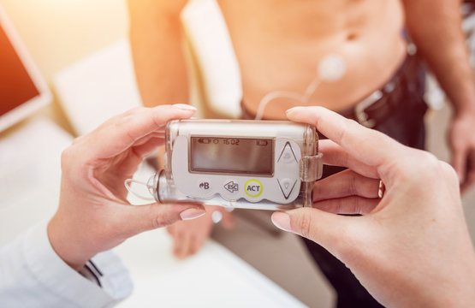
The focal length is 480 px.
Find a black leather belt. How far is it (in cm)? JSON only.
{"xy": [385, 94], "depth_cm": 70.9}
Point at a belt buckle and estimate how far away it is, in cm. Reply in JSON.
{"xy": [364, 107], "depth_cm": 69.7}
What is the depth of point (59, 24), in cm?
83.3
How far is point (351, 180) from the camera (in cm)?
52.0
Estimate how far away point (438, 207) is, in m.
0.431
